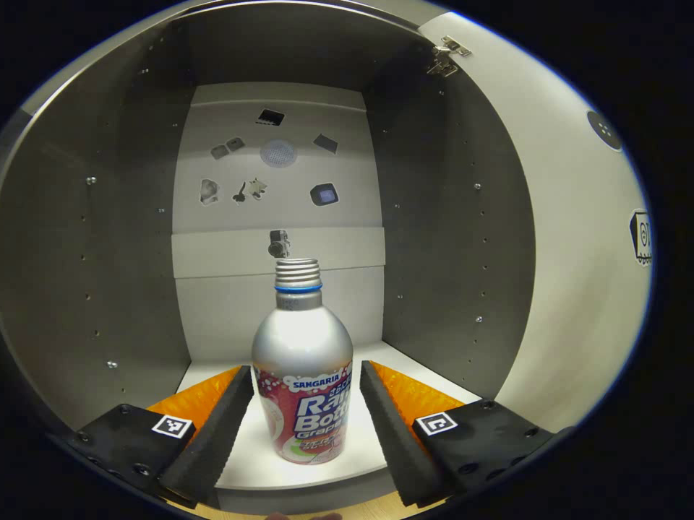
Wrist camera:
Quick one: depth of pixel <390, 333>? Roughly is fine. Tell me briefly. Pixel <390, 333> sits about 16in away.
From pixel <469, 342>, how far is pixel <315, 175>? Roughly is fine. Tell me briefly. I'd say 15in.
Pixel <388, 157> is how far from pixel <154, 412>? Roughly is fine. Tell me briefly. My estimate is 18in.
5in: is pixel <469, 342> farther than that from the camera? Yes.
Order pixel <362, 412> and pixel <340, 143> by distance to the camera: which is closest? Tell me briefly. Should be pixel <362, 412>.
